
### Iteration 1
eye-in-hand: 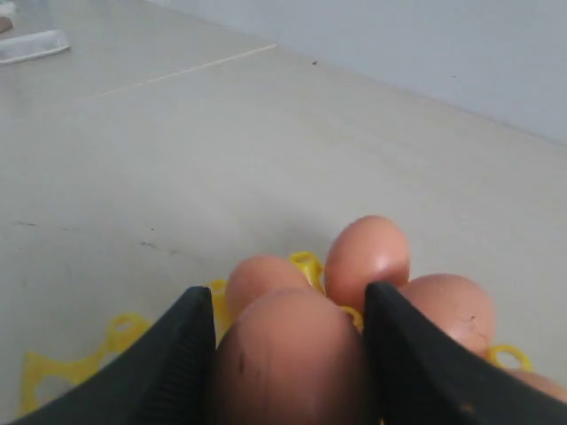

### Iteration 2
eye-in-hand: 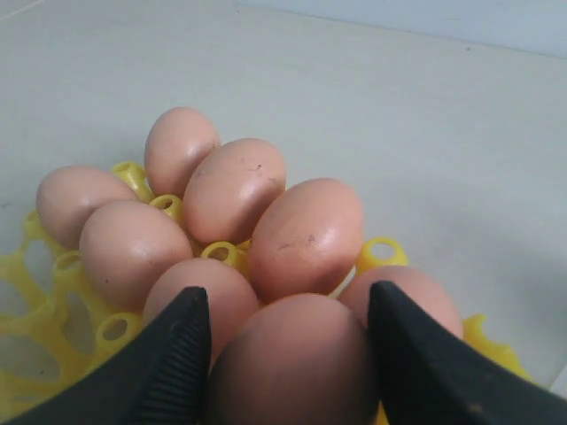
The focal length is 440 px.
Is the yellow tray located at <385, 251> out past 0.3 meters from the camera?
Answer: No
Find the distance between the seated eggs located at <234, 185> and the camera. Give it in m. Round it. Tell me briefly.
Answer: I'd say 0.19 meters.
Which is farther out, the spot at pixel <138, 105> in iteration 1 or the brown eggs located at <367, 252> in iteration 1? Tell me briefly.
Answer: The spot at pixel <138, 105> in iteration 1 is the farther one.
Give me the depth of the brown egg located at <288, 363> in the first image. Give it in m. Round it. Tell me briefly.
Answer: I'd estimate 0.09 meters.
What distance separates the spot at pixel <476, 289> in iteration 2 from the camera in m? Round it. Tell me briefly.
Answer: Maybe 0.21 meters.
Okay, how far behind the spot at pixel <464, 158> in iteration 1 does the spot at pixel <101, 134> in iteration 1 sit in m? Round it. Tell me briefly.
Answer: Approximately 0.11 meters.
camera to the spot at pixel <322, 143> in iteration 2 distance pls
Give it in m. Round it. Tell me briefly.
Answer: Maybe 0.31 meters.
